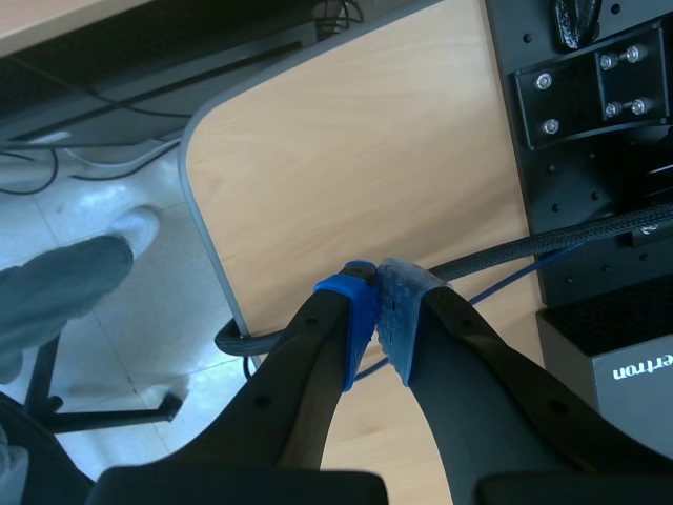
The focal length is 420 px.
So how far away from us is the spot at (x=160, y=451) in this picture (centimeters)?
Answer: Roughly 129.7 cm.
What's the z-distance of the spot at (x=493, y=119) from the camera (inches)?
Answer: Roughly 11.7 in.
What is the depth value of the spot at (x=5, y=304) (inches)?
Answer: Roughly 25.2 in.
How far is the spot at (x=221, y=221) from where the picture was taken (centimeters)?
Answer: Roughly 31.7 cm.
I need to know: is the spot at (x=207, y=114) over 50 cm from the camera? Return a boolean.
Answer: False
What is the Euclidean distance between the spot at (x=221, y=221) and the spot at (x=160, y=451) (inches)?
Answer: Roughly 49.7 in.
